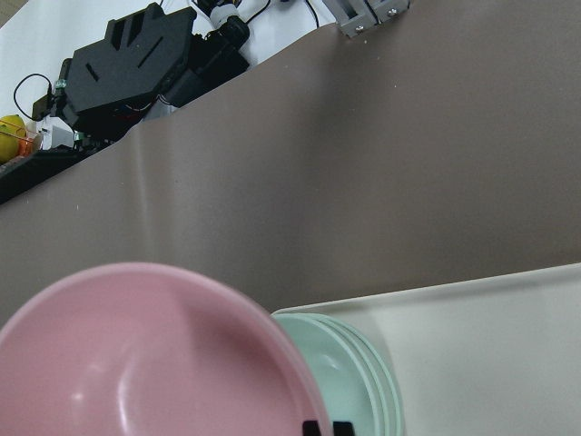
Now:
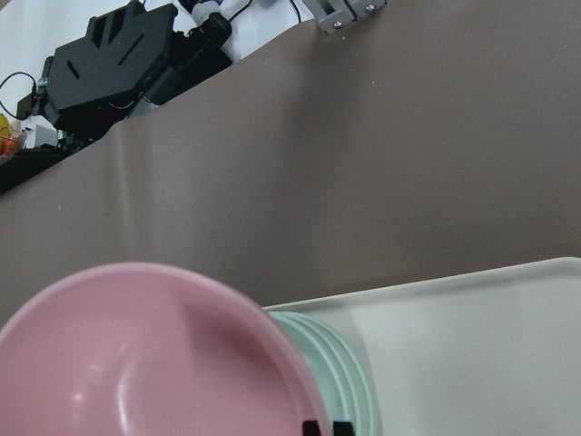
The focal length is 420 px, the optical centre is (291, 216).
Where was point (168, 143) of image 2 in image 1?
[187, 144]
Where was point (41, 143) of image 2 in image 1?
[57, 144]
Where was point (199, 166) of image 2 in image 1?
[218, 168]
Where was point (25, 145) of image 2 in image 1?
[42, 146]
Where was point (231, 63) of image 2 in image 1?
[249, 65]
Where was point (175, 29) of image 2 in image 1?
[194, 32]
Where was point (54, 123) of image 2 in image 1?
[72, 124]
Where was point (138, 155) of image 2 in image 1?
[157, 157]
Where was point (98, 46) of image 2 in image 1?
[117, 49]
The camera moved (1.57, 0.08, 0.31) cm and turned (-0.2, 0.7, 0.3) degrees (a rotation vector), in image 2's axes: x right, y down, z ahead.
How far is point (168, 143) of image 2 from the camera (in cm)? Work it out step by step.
Match in image 1: (187, 144)
Lens distortion: small
Without the rotation = (187, 144) rotated by (0.2, -0.7, -0.3) degrees = (181, 143)
Disparity in x = 181 - 168 = 13 px
Pixels from centre = 181 - 291 = -110 px
Depth = (focal length * move right - pixels from centre * move ahead) / disparity = (420 * 1.57 - (-110) * 0.31) / 13 = (659.4 - (-34.1)) / 13 = 693.5 / 13 = 53.3 cm
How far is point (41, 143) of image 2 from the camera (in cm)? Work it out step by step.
Match in image 1: (57, 144)
Lens distortion: small
Without the rotation = (57, 144) rotated by (0.2, -0.7, -0.3) degrees = (50, 143)
Disparity in x = 50 - 41 = 9 px, too small to triangulate
Depth ≈ 83.0 cm
